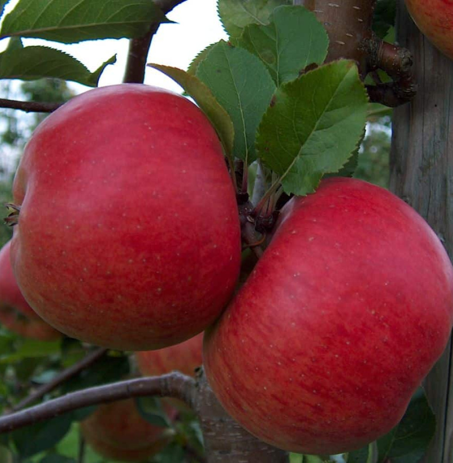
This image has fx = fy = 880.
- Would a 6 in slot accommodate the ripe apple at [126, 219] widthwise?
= yes
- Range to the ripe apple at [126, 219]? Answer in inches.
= 10.5
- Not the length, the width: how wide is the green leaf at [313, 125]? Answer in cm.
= 3.0
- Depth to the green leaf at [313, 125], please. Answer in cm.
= 28.5
